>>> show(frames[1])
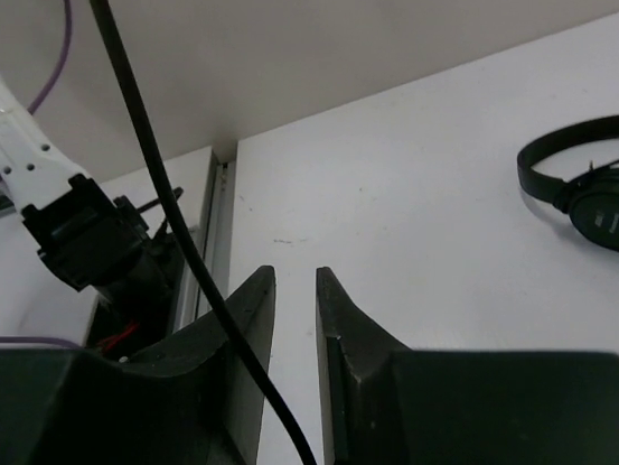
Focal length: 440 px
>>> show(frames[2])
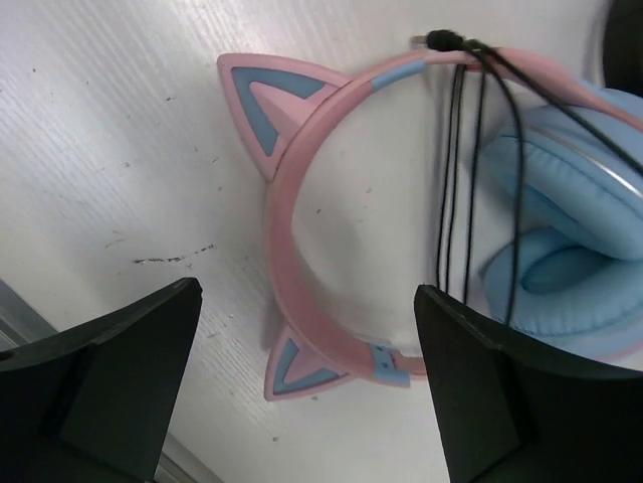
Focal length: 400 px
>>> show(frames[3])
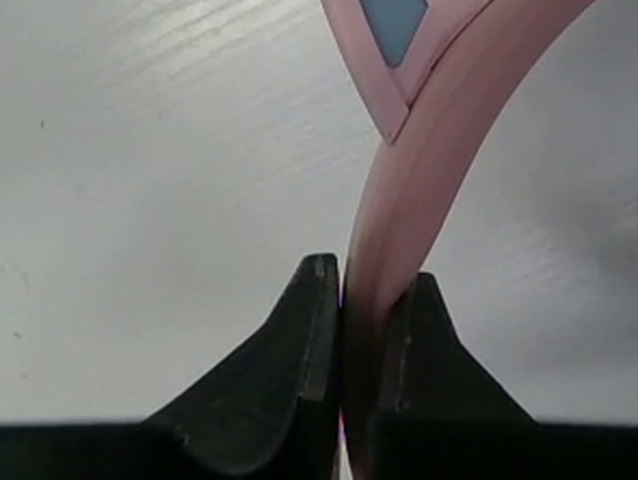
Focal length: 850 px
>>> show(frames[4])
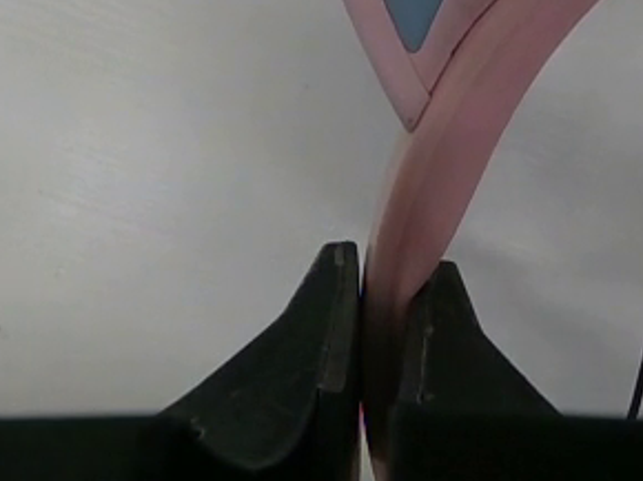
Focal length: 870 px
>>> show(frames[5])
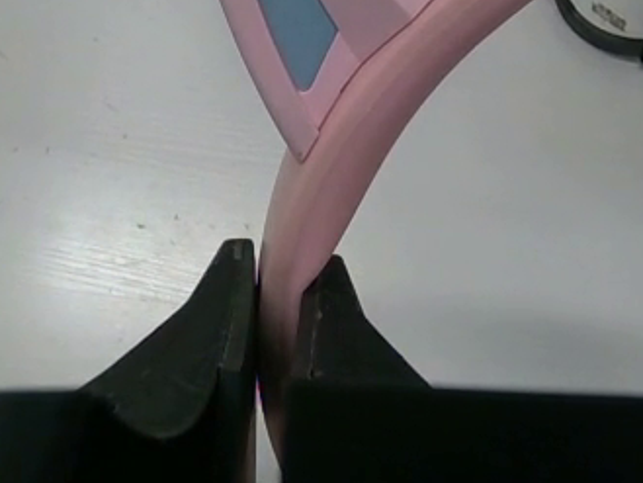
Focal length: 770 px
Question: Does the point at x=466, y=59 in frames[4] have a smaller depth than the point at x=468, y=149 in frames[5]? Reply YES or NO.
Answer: YES

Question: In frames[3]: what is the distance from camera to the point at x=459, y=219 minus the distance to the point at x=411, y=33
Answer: ~138 mm

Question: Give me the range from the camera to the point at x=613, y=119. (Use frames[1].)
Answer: ~424 mm

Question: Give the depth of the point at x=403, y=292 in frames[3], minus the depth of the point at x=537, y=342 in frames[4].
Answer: -282 mm

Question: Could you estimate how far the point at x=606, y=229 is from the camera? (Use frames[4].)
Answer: ~386 mm

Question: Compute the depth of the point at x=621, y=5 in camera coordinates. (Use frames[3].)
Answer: ~219 mm

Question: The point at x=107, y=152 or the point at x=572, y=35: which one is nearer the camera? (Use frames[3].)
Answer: the point at x=572, y=35

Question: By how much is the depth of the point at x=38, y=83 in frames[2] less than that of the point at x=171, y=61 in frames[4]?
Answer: 181 mm

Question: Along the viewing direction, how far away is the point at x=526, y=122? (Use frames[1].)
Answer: ~497 mm

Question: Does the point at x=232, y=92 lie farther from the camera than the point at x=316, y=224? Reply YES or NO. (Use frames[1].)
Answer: YES

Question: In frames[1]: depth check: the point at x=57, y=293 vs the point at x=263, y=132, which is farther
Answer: the point at x=263, y=132

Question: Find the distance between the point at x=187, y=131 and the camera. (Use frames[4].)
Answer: ~352 mm

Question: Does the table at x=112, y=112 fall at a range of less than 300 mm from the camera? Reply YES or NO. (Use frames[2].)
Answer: YES

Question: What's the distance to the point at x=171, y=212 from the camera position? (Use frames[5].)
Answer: ~556 mm

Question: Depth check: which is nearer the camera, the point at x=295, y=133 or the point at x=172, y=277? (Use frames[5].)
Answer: the point at x=295, y=133

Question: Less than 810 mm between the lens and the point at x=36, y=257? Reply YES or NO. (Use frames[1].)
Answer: YES

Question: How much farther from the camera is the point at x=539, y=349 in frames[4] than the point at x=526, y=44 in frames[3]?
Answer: 297 mm

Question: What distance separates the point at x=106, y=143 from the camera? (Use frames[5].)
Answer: ~562 mm

